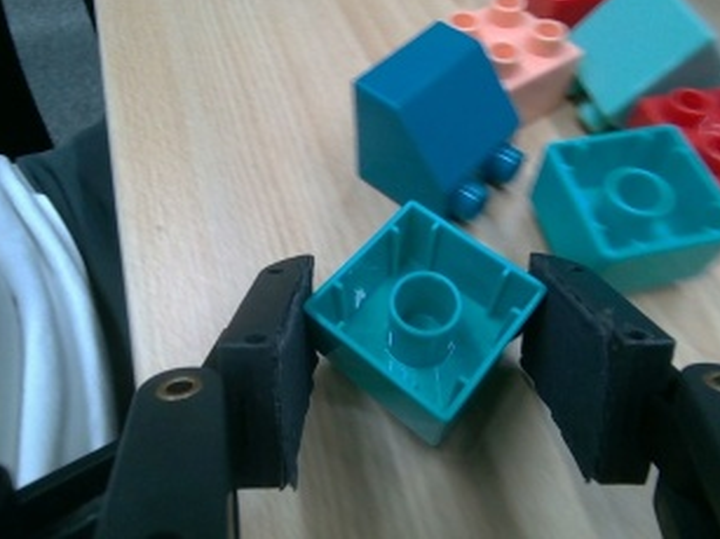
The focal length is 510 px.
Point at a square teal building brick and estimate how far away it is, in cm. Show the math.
Position in the image: (420, 310)
Edges: (362, 387), (470, 236)
Apparent size = sqrt((470 - 362)**2 + (387 - 236)**2) = 186 px
Real size ~ 3.0 cm
Depth = focal length * real size / apparent size = 510 * 3.0 / 186 = 8.2 cm
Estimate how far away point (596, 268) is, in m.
0.103
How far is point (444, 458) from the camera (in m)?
0.101
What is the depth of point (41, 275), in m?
0.176
